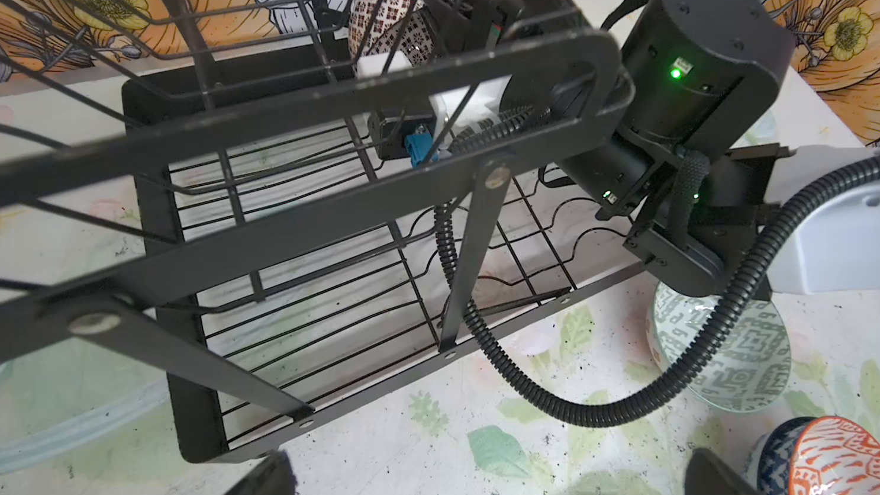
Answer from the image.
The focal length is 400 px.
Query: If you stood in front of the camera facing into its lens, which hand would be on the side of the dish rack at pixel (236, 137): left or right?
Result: right
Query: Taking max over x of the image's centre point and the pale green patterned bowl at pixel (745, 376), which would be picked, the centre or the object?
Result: the object
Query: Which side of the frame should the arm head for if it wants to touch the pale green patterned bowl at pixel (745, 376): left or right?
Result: right
